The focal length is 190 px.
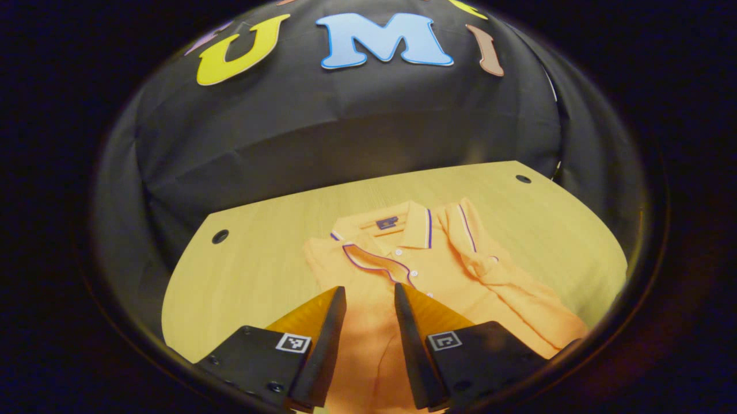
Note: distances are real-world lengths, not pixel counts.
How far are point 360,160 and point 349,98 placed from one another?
0.20 metres

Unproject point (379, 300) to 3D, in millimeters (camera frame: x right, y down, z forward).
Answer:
(15, 127, 205)

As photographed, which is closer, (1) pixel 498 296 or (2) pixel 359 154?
(1) pixel 498 296

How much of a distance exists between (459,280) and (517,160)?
0.70m

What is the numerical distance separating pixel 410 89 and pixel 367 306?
55.8 centimetres

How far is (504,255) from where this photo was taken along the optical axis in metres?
0.22

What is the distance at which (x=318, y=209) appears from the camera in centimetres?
41.9

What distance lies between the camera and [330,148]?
46.0cm

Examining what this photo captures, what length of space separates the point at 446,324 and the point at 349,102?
0.52 m

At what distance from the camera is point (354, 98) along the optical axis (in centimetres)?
39.5

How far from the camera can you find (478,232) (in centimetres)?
26.4

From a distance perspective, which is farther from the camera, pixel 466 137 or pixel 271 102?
pixel 466 137

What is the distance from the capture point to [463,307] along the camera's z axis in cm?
17.9

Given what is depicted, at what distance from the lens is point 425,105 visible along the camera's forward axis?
419 millimetres

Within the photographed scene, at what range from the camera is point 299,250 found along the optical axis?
0.31 meters

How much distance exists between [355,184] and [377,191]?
0.07 meters

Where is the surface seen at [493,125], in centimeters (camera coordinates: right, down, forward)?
(43.6, -33.9, 46.1)

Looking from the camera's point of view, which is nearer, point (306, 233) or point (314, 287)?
point (314, 287)

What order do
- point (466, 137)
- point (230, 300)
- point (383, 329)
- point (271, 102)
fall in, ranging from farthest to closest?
1. point (466, 137)
2. point (271, 102)
3. point (230, 300)
4. point (383, 329)

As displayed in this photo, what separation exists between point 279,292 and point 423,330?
0.781 feet

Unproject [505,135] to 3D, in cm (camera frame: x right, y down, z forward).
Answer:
(51.3, -31.8, 48.7)

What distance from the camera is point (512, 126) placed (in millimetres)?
465

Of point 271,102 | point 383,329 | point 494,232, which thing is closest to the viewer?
point 383,329
